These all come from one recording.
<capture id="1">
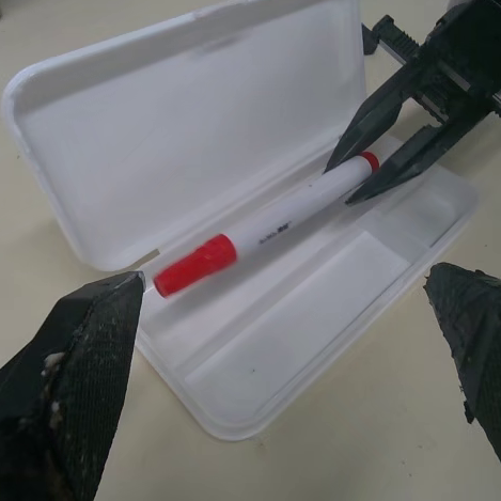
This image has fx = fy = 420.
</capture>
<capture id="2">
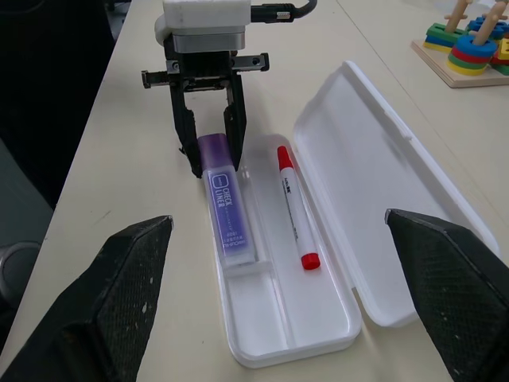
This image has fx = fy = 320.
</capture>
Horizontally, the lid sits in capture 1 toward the left.
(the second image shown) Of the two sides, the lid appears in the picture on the right.
